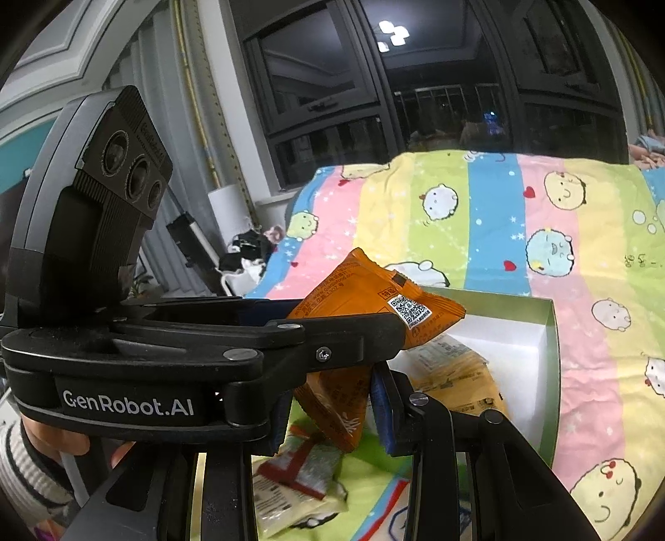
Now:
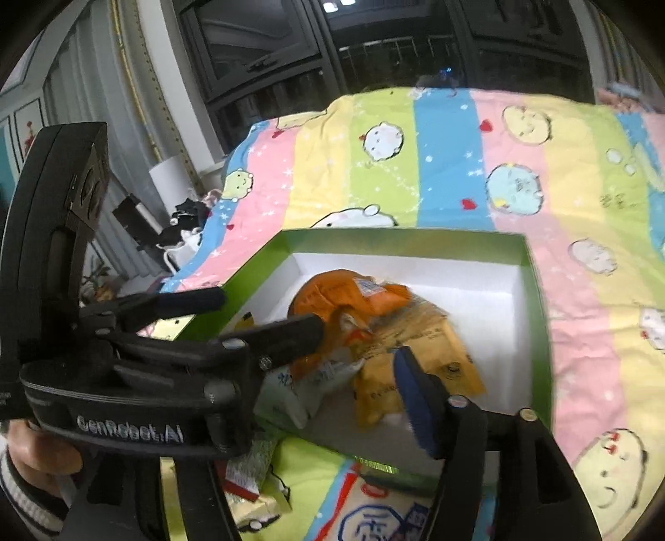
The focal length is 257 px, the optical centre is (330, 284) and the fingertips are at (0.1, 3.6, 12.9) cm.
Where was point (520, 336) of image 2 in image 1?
[540, 382]
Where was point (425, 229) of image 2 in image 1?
[471, 290]
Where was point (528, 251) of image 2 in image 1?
[553, 313]
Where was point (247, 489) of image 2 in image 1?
[316, 489]
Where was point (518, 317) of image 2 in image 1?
[541, 368]
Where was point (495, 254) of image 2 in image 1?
[526, 314]
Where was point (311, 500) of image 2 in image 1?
[365, 502]
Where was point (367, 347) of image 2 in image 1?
[425, 381]
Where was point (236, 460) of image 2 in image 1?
[308, 466]
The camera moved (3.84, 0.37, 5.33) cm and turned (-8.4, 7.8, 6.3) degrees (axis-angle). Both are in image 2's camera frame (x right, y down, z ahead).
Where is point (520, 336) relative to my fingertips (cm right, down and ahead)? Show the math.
Match in image 1: (540, 382)
Lens distortion: too large to triangulate
Estimated depth ≈ 16.5 cm
Right of the camera ≈ 15.5 cm
Down from the camera ≈ 4.2 cm
From the fingertips = (right, down, depth) - fingertips = (15.5, 4.2, 16.5) - (0.1, 3.6, 12.9) = (15.4, 0.6, 3.6) cm
Between the fingers? no
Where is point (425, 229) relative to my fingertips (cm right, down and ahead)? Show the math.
Match in image 1: (471, 290)
Lens distortion: too large to triangulate
Estimated depth ≈ 21.6 cm
Right of the camera ≈ 8.6 cm
Down from the camera ≈ -5.0 cm
From the fingertips = (right, down, depth) - fingertips = (8.6, -5.0, 21.6) - (0.1, 3.6, 12.9) = (8.5, -8.6, 8.7) cm
Between the fingers? no
